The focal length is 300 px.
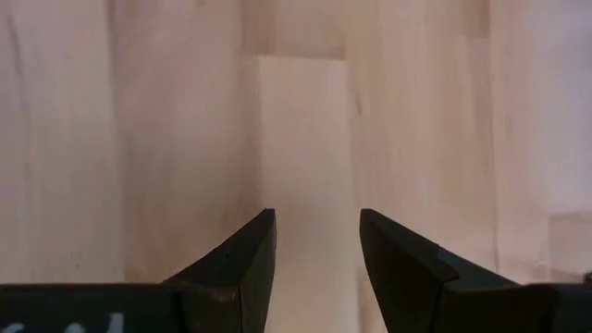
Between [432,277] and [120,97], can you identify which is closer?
[432,277]

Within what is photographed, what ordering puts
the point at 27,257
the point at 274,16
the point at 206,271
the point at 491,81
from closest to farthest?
the point at 206,271 < the point at 27,257 < the point at 274,16 < the point at 491,81

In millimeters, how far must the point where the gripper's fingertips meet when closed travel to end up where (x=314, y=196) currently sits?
25

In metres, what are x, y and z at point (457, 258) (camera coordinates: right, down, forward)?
(0.038, 0.021, 0.069)

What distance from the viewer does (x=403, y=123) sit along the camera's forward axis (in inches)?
5.85

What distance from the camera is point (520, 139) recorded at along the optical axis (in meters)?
0.178

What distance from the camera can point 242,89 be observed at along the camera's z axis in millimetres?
122

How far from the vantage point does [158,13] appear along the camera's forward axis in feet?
0.362

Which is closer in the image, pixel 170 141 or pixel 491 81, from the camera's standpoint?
pixel 170 141

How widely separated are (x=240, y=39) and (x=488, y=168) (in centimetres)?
15.1

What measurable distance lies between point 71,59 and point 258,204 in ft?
0.275

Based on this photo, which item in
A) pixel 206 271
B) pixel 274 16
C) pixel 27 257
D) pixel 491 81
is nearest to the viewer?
pixel 206 271

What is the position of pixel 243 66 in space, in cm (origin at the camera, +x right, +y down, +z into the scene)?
(-2.0, -4.1, 12.2)

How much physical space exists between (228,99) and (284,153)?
0.103ft

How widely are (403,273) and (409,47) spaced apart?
0.118 meters

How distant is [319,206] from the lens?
0.134 metres

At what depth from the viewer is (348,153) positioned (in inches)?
5.45

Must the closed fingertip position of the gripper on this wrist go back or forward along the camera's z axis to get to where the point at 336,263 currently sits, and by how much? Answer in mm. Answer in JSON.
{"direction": "forward", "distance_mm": 28}

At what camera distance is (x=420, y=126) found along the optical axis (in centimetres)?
15.2

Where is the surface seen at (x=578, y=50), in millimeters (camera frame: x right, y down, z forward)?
(188, -77, 196)

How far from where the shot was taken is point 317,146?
13.3 centimetres

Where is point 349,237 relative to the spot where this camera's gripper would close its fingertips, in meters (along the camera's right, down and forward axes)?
(0.015, 0.014, 0.030)

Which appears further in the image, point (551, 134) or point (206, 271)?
point (551, 134)

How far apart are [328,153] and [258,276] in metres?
0.075

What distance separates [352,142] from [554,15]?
168mm

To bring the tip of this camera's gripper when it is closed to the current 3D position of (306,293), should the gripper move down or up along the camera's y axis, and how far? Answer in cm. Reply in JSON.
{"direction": "down", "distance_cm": 3.7}

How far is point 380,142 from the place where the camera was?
0.144m
